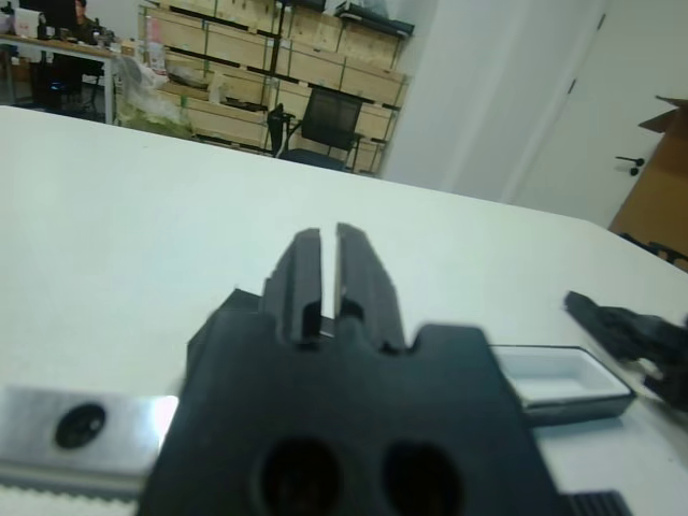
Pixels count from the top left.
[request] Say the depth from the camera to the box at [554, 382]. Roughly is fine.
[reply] 206 mm
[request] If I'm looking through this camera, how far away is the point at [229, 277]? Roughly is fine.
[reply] 239 mm
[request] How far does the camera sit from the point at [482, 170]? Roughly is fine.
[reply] 2827 mm
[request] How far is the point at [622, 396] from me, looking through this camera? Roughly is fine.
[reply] 189 mm
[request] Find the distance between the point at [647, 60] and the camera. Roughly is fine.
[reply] 1965 mm
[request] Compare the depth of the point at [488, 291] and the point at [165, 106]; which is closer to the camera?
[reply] the point at [488, 291]
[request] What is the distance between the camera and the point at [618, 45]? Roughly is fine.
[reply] 2161 mm
